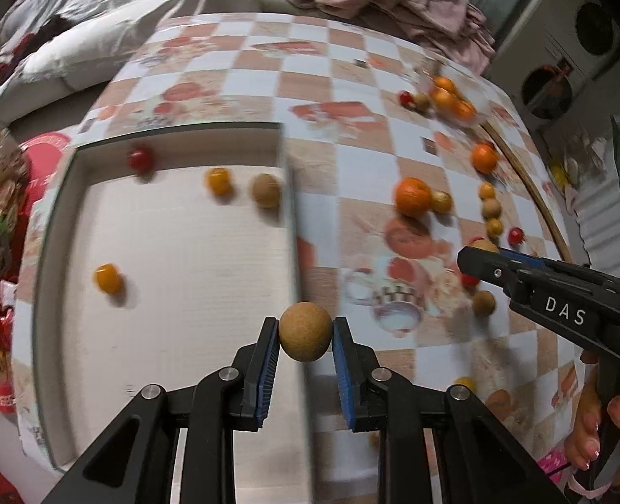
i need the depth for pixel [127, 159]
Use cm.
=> The depth of pixel [127, 159] is 19.2 centimeters.
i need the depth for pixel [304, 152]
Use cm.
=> The depth of pixel [304, 152] is 23.1 centimeters.
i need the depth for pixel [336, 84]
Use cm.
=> The depth of pixel [336, 84] is 28.0 centimeters.
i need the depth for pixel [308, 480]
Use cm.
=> The depth of pixel [308, 480] is 11.5 centimeters.
